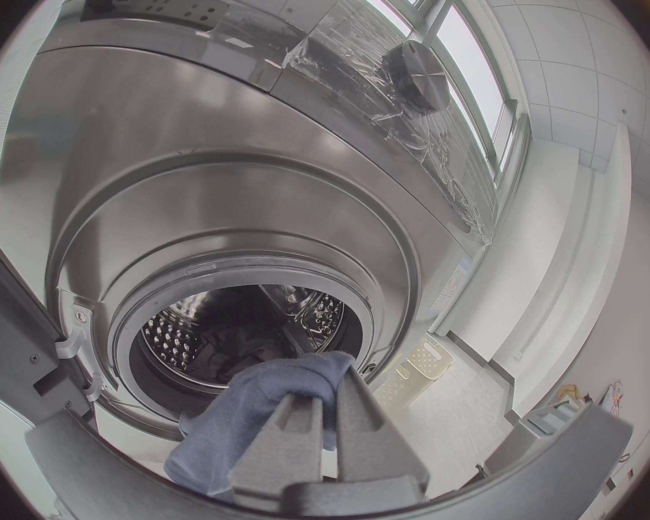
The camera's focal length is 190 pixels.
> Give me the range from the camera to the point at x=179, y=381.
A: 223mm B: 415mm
A: 223mm
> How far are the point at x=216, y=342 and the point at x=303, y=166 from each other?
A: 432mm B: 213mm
A: 432mm
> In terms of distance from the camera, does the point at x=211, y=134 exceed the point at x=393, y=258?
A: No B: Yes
A: No
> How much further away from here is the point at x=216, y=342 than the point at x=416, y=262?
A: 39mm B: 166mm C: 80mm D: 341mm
B: 166mm
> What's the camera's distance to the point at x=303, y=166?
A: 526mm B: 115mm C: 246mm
B: 115mm
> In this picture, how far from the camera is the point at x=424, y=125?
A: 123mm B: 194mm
A: 123mm
